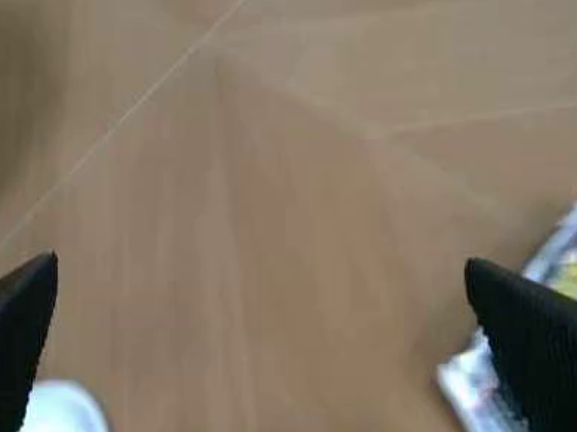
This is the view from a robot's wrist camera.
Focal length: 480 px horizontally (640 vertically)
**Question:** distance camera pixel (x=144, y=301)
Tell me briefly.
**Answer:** 0.341 metres.

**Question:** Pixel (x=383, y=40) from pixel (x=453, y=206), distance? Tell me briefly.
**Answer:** Roughly 0.166 metres.

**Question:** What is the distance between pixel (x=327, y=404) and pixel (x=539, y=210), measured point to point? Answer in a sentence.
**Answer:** That's roughly 0.215 metres.

